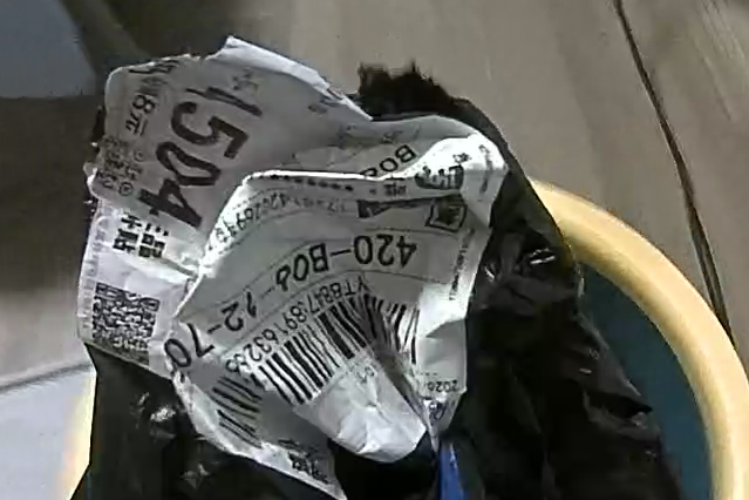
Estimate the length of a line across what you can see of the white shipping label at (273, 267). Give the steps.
Actual size ≈ 5.4 cm
Endpoints: (209, 439), (338, 93)
Apparent size = √((338 - 209)² + (439 - 93)²) = 369 px
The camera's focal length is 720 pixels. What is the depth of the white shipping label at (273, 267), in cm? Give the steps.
Distance = focal length · actual size / apparent size = 720 · 5.4 / 369 = 10.5 cm
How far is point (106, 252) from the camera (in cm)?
11.5
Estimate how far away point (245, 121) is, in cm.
10.6
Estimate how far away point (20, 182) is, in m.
0.694
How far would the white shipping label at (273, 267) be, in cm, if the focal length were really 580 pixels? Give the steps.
Distance = focal length · actual size / apparent size = 580 · 5.4 / 369 = 8.5 cm
